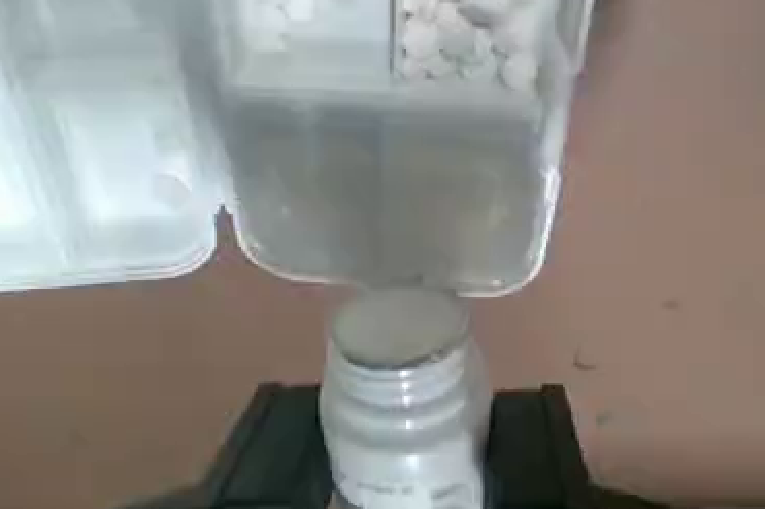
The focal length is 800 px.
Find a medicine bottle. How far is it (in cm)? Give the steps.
Location: (398, 444)
Edges: (324, 442), (485, 442)
Apparent span = 485 - 324 = 161 px
Physical span ≈ 2.6 cm
Distance from the camera = focal length × physical span / apparent span = 800 × 2.6 / 161 = 12.9 cm
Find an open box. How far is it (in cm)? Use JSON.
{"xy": [384, 194], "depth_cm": 18.4}
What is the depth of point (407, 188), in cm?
18.3
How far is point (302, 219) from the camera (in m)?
0.190
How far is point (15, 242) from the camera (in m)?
0.188
